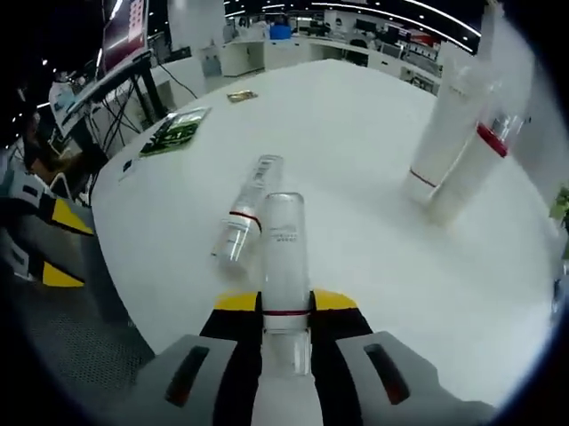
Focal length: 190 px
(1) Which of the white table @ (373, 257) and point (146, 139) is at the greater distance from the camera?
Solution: point (146, 139)
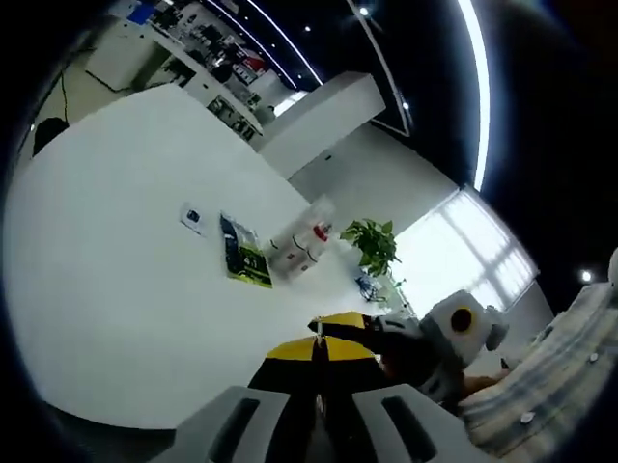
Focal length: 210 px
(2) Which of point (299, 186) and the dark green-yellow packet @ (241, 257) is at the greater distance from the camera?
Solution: point (299, 186)
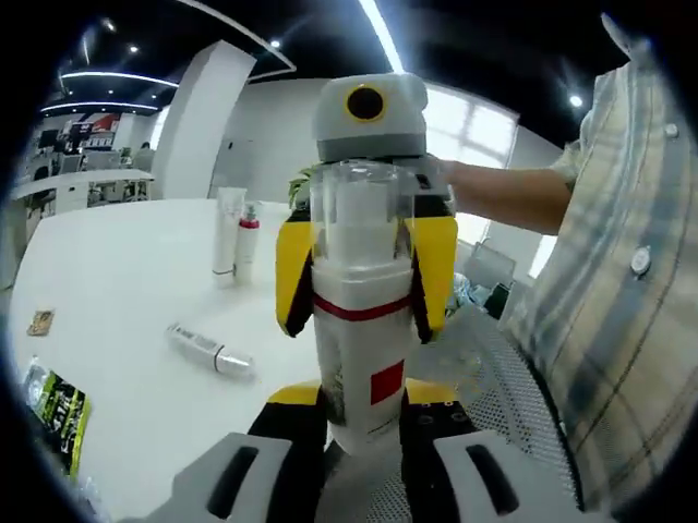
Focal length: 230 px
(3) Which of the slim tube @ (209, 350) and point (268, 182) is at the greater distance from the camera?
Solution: point (268, 182)
